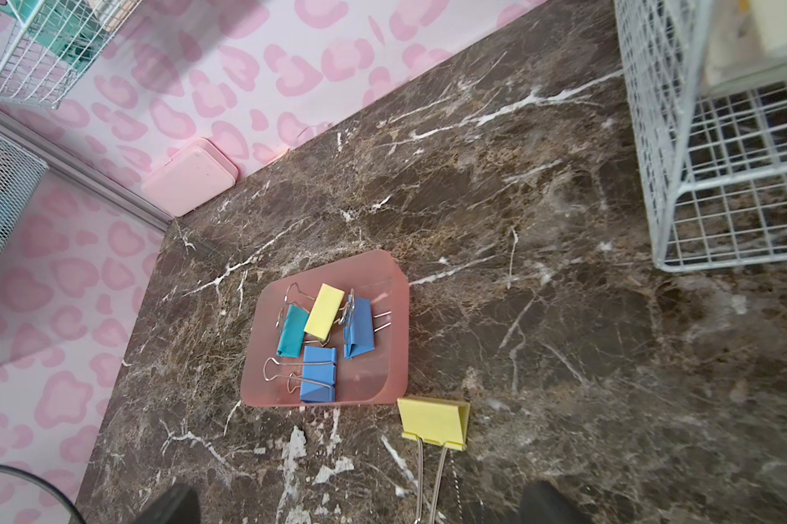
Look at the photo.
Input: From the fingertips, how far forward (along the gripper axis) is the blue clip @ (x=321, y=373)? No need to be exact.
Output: 22 cm
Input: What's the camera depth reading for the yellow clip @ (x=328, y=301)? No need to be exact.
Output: 36 cm
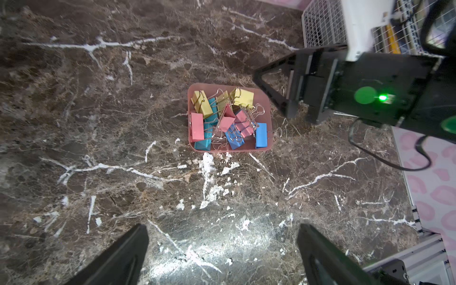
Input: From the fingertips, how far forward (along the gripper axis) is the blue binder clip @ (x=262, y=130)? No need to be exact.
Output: 26 cm
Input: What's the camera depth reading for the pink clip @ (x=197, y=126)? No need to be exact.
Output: 31 cm
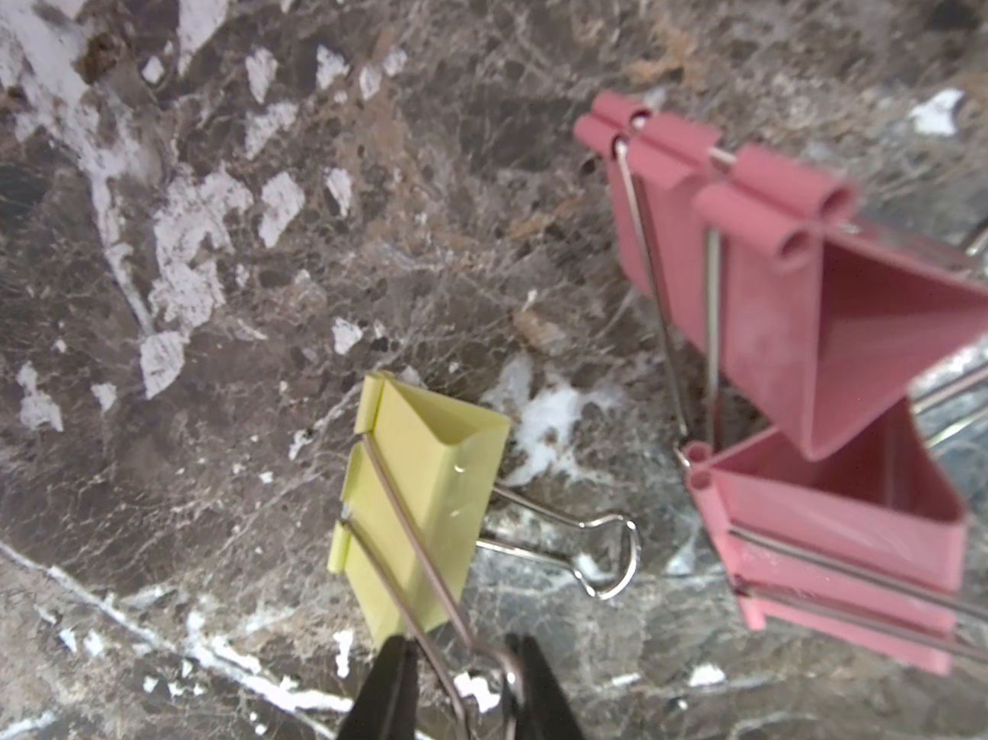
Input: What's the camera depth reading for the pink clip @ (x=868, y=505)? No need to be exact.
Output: 7 cm
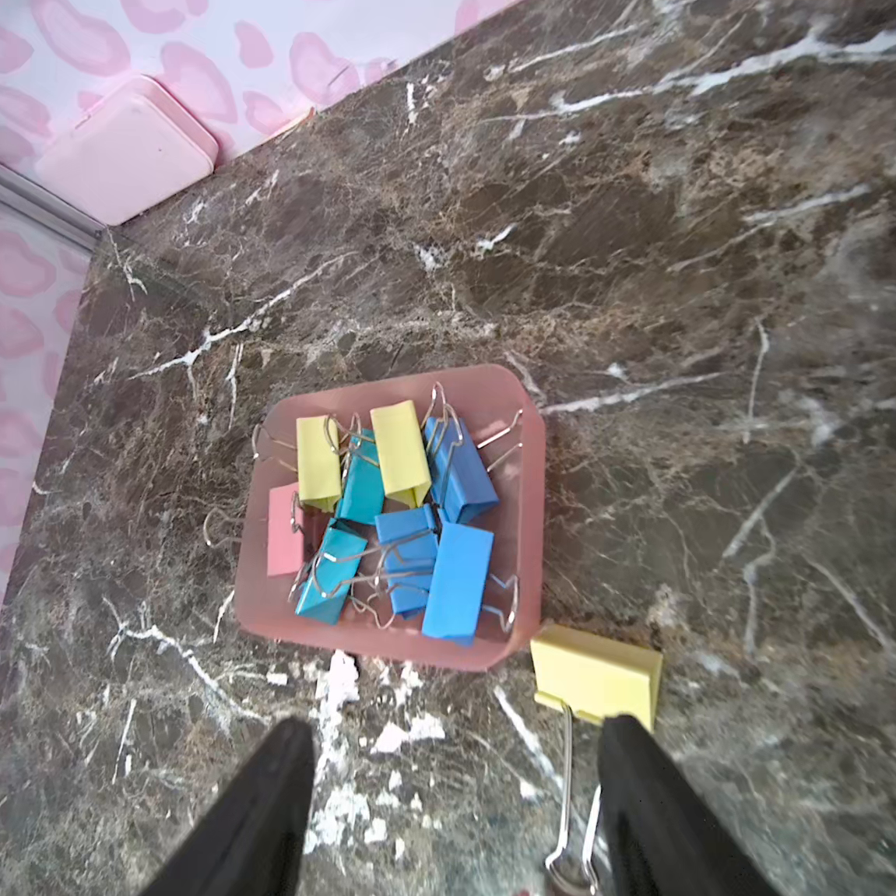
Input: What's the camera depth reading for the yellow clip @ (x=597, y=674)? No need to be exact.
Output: 22 cm
